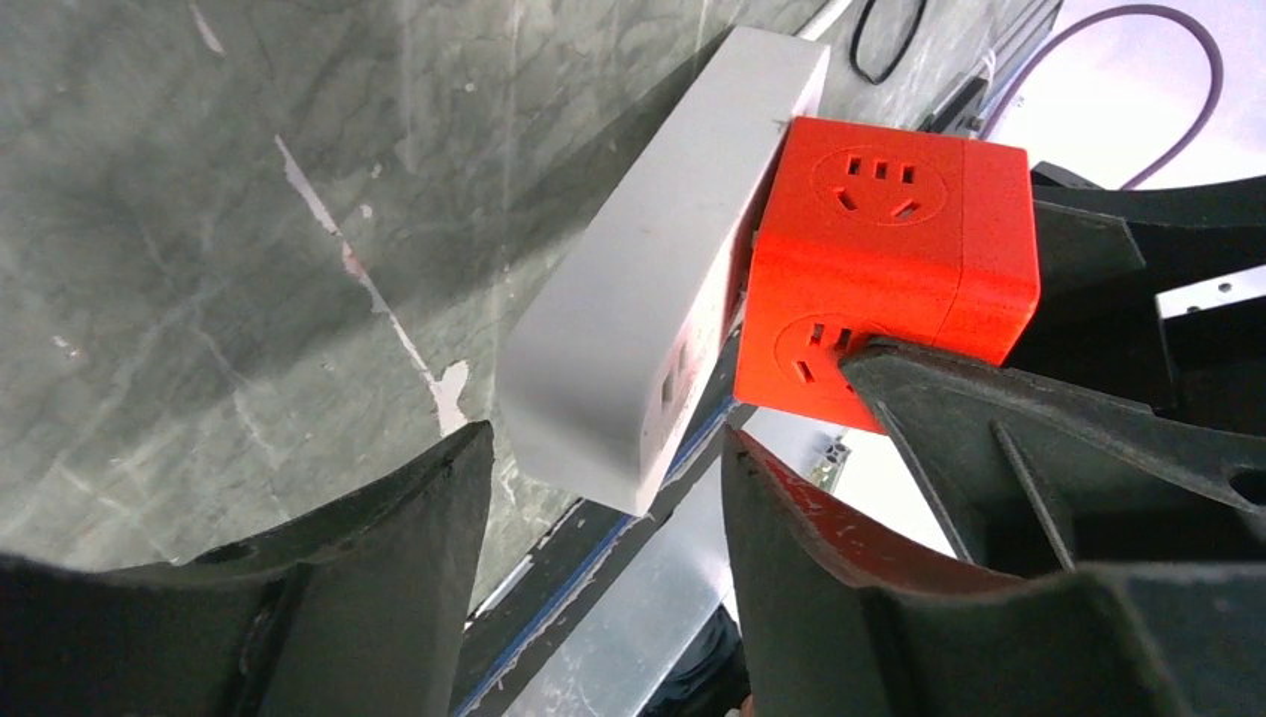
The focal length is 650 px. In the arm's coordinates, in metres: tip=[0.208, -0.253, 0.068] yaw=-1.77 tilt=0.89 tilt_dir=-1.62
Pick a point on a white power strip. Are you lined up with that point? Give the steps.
White power strip: at (612, 344)
Going straight down, the gripper lands at: (441, 328)
Gap right in the picture ~ 0.000 m
Gap up in the picture ~ 0.032 m (measured in the arm's xy plane; from this camera angle, the point appears below the landing spot)
Picture right, in the arm's axes = (cos(yaw), sin(yaw)) = (cos(-1.77), sin(-1.77)) = (-0.198, -0.980)
Picture up, in the arm's axes = (-sin(yaw), cos(yaw)) = (0.980, -0.198)
Move = gap right * picture right + gap up * picture up = 0.000 * (-0.198, -0.980) + 0.032 * (0.980, -0.198) = (0.031, -0.006) m
Goal = tip + move = (0.208, -0.253) + (0.031, -0.006) = (0.239, -0.259) m
Length of the move = sqrt(0.031**2 + (-0.006)**2) = 0.032 m
Lined up (within 0.02 m)? 0.032 >= 0.02, so no
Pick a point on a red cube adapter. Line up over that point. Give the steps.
Red cube adapter: at (895, 254)
Going straight down, the gripper lands at: (441, 328)
Gap right in the picture ~ 0.055 m
Gap up in the picture ~ 0.038 m
Picture right, in the arm's axes = (cos(yaw), sin(yaw)) = (cos(-1.77), sin(-1.77)) = (-0.198, -0.980)
Picture up, in the arm's axes = (-sin(yaw), cos(yaw)) = (0.980, -0.198)
Move = gap right * picture right + gap up * picture up = 0.055 * (-0.198, -0.980) + 0.038 * (0.980, -0.198) = (0.026, -0.061) m
Goal = tip + move = (0.208, -0.253) + (0.026, -0.061) = (0.234, -0.314) m
Length of the move = sqrt(0.026**2 + (-0.061)**2) = 0.066 m
Lined up already (within 0.02 m)? 0.066 >= 0.02, so no
